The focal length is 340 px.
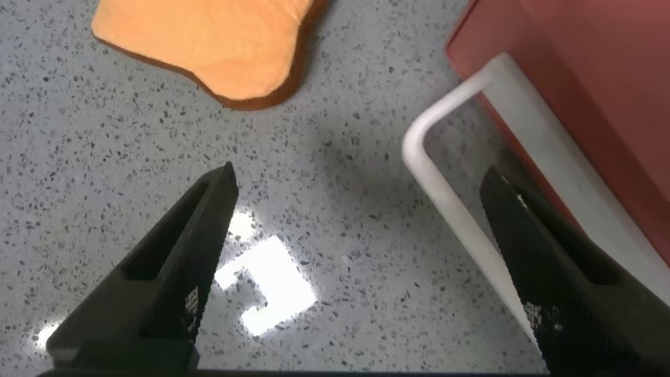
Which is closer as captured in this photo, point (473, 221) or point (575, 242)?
point (575, 242)

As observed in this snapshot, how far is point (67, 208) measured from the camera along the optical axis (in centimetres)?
21.1

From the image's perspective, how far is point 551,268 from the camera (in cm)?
8.4

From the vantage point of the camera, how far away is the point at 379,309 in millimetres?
197

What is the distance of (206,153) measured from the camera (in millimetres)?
202

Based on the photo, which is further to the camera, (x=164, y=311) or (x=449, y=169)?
(x=449, y=169)

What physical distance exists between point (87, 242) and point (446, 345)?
0.227 m

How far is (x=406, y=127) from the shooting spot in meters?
0.191

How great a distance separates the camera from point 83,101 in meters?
0.207

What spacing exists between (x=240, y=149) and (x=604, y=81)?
0.554 feet

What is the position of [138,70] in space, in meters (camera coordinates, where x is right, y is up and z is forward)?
(-0.117, 0.073, 0.203)

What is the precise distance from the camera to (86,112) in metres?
0.207

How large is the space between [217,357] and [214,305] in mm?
33

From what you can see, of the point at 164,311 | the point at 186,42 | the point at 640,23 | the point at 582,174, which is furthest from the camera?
the point at 186,42

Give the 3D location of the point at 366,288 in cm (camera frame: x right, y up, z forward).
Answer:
(2.0, -5.6, 19.7)

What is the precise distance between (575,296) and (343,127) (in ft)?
0.465

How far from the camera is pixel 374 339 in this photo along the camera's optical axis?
0.650 feet

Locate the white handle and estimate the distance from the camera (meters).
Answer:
(450, 207), 0.147 meters
